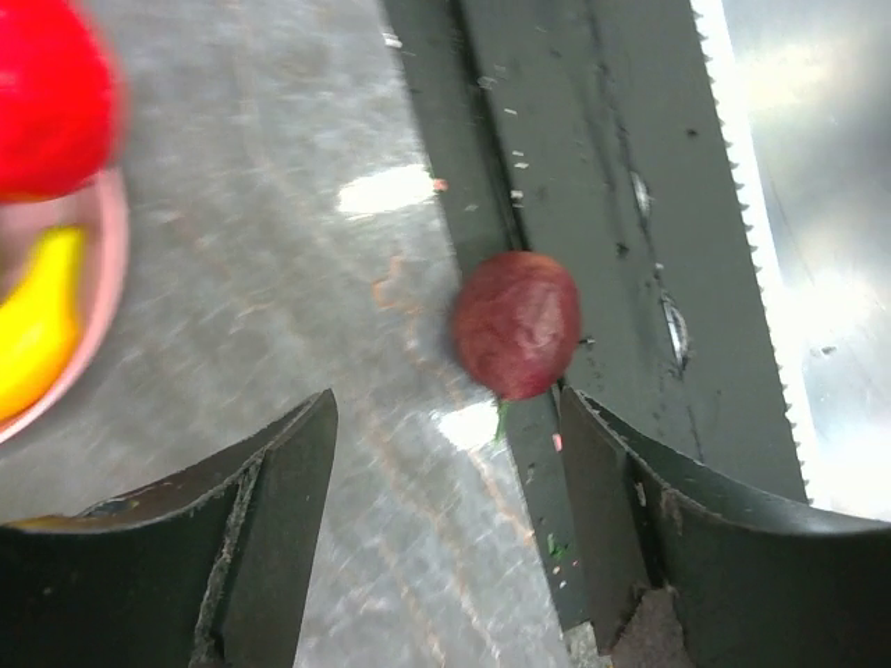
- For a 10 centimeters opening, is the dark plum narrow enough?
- yes
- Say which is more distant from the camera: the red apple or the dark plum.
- the dark plum
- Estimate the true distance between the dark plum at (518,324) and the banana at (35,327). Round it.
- approx. 19 centimeters
